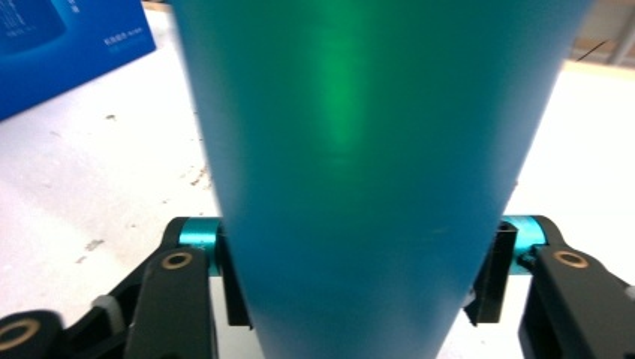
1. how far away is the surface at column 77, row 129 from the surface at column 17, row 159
4.6 cm
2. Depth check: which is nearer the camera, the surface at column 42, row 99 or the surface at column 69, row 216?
the surface at column 69, row 216
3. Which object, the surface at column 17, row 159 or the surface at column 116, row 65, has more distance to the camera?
the surface at column 116, row 65
